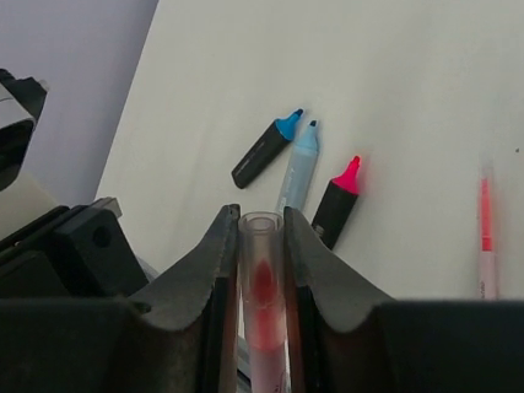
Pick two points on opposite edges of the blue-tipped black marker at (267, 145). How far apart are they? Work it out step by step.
Real size ≈ 9.4 cm
Opposite edges: (234, 179), (302, 111)
Size in the image = √((302 - 234)² + (179 - 111)²) = 96 px
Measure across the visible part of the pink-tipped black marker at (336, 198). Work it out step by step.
Real size ≈ 2.5 cm
Opposite edges: (324, 193), (353, 206)
Size in the image = √((353 - 324)² + (206 - 193)²) = 32 px
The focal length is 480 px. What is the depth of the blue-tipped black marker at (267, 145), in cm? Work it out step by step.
Depth = focal length · real size / size in the image = 480 · 9.4 / 96 = 47.0 cm
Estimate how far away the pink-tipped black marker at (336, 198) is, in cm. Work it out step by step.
Depth = focal length · real size / size in the image = 480 · 2.5 / 32 = 37.5 cm
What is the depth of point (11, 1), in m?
0.61
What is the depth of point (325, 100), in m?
0.42
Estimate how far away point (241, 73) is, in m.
0.52
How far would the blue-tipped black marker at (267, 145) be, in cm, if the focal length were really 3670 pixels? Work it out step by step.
Depth = focal length · real size / size in the image = 3670 · 9.4 / 96 = 359.4 cm
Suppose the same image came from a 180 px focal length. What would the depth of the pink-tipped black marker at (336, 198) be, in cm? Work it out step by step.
Depth = focal length · real size / size in the image = 180 · 2.5 / 32 = 14.1 cm
